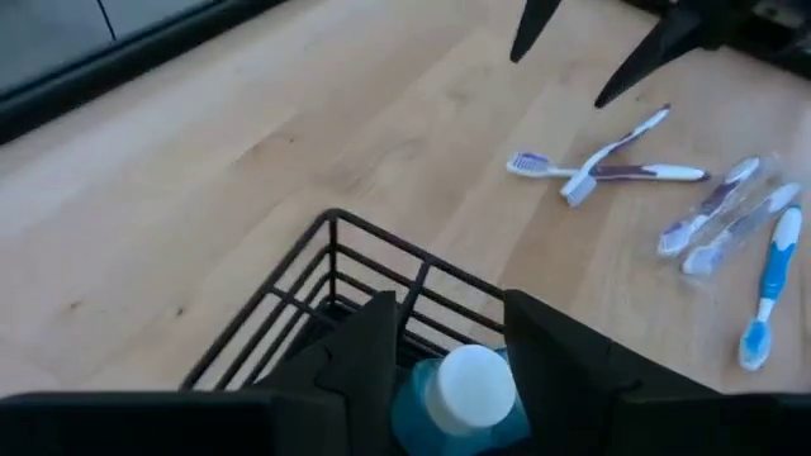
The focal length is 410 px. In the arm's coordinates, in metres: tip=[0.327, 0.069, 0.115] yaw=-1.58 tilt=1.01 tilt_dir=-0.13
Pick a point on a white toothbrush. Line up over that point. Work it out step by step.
White toothbrush: pixel (705, 257)
Where the gripper would land: (386, 411)
Error right in the picture ≈ 0.214 m
Error up in the picture ≈ 0.104 m
Picture right, in the arm's axes = (cos(yaw), sin(yaw)) = (cos(-1.58), sin(-1.58)) = (-0.009, -1.000)
Picture up, in the arm's axes = (-sin(yaw), cos(yaw)) = (1.000, -0.009)
Move = error right × picture right + error up × picture up = 0.214 × (-0.009, -1.000) + 0.104 × (1.000, -0.009) = (0.102, -0.215) m
Goal = tip + move = (0.327, 0.069) + (0.102, -0.215) = (0.429, -0.146) m
Distance to move = √(0.102² + (-0.215)²) = 0.238 m
Lined up already (within 0.02 m)? 0.238 ≥ 0.02, so no
